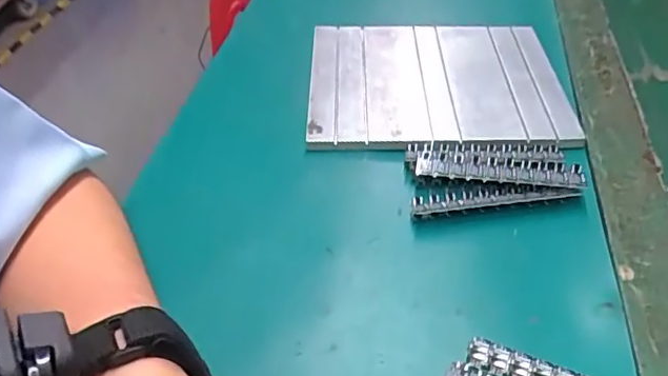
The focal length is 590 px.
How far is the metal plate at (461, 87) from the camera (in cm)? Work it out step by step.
Edges: (307, 98), (568, 98)
Real size: about 20.8 cm
Size in pixels = 568 - 307 = 261 px
Depth = focal length * real size / size in pixels = 590 * 20.8 / 261 = 47.0 cm
